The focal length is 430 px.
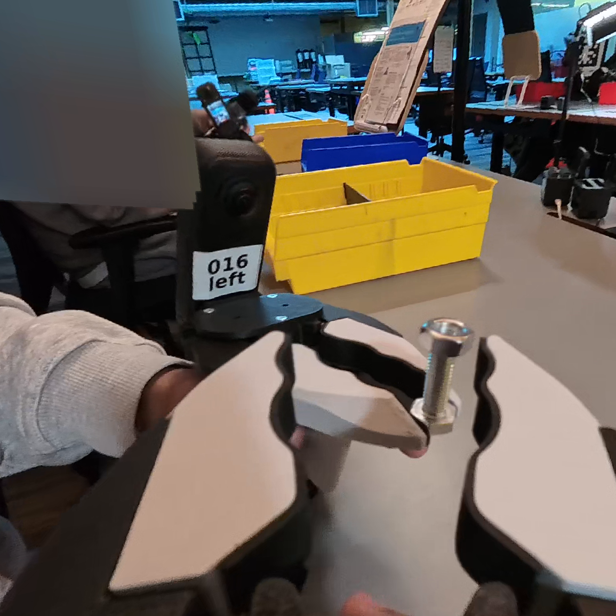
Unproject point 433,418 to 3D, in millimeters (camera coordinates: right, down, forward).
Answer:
(48, 42, 153)

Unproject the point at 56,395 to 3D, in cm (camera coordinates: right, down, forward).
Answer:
(-14.9, 5.6, 29.2)

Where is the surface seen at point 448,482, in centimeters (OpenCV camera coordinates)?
(9.3, 11.5, 26.0)

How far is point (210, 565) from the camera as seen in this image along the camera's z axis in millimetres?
63

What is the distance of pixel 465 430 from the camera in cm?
29.9

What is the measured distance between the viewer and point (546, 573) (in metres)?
0.05

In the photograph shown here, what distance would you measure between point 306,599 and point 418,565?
0.06m

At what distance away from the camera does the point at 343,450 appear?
0.17m

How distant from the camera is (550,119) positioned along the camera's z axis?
2189 mm

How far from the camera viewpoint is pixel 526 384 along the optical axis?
0.10 m

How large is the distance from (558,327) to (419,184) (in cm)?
39.8

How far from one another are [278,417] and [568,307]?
0.45m

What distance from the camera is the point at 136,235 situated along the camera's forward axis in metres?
1.01

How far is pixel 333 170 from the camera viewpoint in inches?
27.07

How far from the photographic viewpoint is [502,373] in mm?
101
